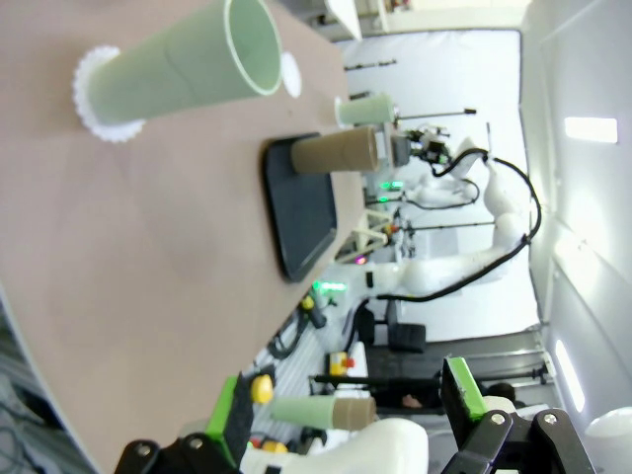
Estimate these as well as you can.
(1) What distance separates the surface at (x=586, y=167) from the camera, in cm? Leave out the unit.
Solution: 245.5
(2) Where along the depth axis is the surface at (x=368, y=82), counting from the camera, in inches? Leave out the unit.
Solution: 134.2
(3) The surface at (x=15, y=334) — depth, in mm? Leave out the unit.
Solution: 199
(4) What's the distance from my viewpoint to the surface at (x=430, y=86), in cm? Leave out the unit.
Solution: 328.1
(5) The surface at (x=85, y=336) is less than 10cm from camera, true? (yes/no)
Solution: no
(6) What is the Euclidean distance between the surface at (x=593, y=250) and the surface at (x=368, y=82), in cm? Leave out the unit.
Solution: 274.4
